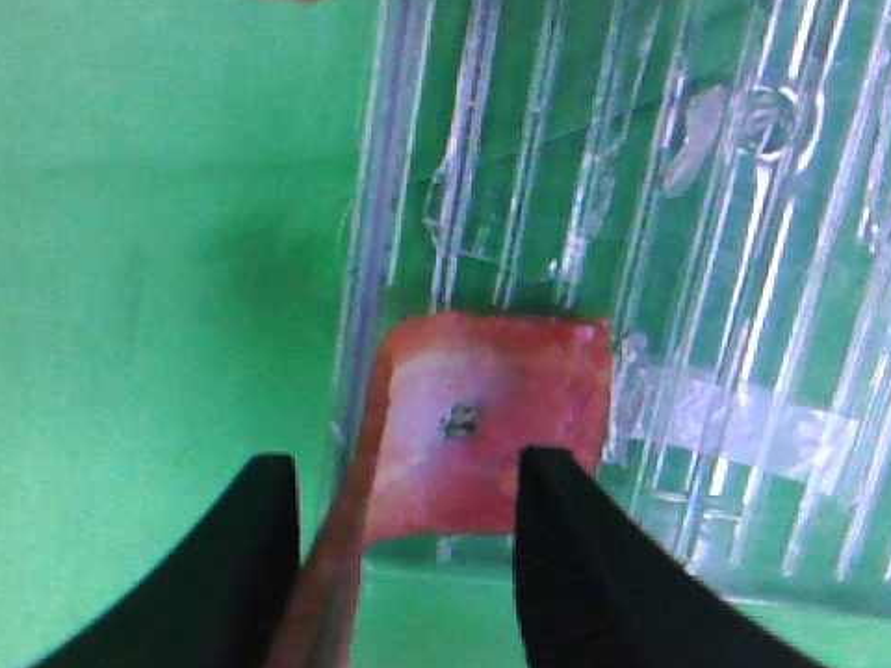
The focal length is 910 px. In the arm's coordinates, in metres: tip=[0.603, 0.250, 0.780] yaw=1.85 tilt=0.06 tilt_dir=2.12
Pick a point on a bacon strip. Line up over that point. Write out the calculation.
Bacon strip: pixel (490, 431)
Where the gripper would land: (387, 378)
Gap right in the image ≈ 0.019 m
Gap up in the image ≈ -0.011 m
Image right, in the arm's axes = (cos(yaw), sin(yaw)) = (cos(1.85), sin(1.85)) = (-0.276, 0.961)
Image up, in the arm's axes = (-sin(yaw), cos(yaw)) = (-0.961, -0.276)
Move = gap right × image right + gap up × image up = 0.019 × (-0.276, 0.961) + (-0.011) × (-0.961, -0.276) = (0.005, 0.021) m
New position = tip + move = (0.603, 0.250) + (0.005, 0.021) = (0.608, 0.271) m
Length of the move = √(0.005² + 0.021²) = 0.022 m
Lined up before the move (within 0.02 m)? 0.022 ≥ 0.02, so no
